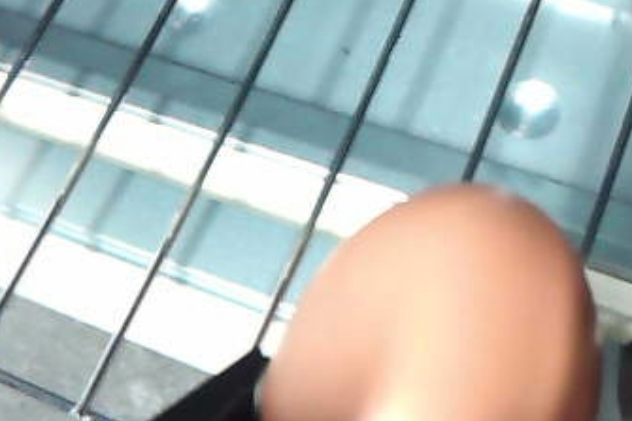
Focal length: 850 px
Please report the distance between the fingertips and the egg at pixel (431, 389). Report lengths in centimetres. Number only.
2.9

